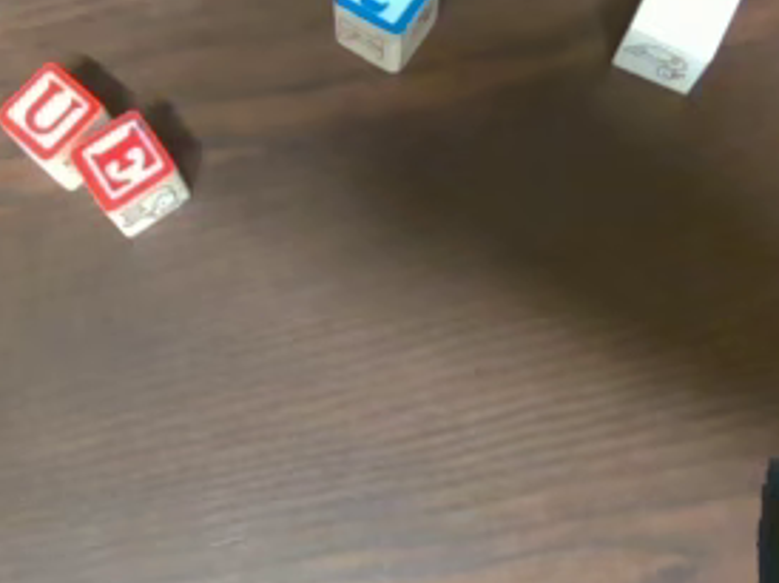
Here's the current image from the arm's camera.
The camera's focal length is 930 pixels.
1.9 cm wide hole, the red-lettered cube @ (126,166) pass or not
(A) Yes
(B) No

B

